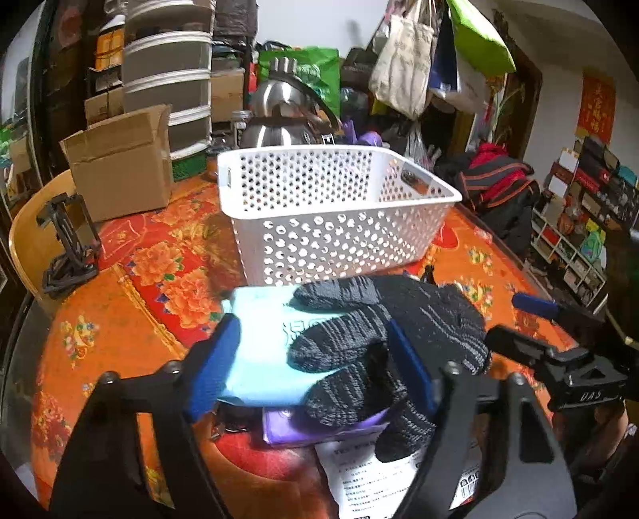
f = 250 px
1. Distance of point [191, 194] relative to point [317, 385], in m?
0.495 metres.
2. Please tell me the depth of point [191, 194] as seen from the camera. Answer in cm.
47.9 centimetres.
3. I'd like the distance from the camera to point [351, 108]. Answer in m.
1.066 metres.
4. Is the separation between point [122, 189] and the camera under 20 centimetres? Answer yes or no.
No.
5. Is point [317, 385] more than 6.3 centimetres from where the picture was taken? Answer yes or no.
Yes.
